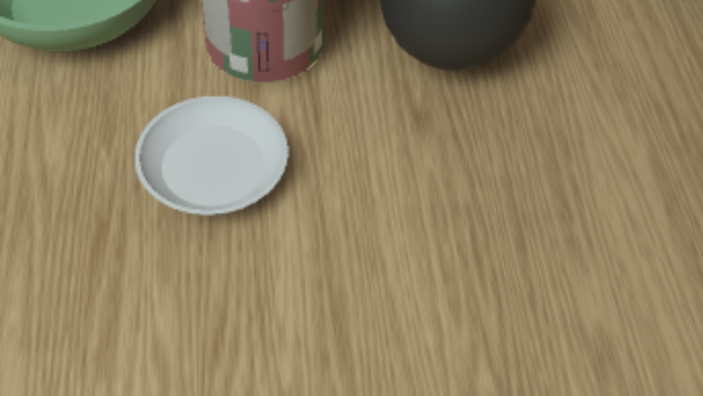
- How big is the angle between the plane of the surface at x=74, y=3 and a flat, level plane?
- 0°
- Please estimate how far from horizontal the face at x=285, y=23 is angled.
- 90°
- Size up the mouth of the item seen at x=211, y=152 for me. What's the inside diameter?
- 5.7 centimeters
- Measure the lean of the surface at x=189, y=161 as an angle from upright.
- 90°
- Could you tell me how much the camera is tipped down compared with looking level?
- 53°
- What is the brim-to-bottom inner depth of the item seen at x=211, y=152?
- 0.8 centimeters
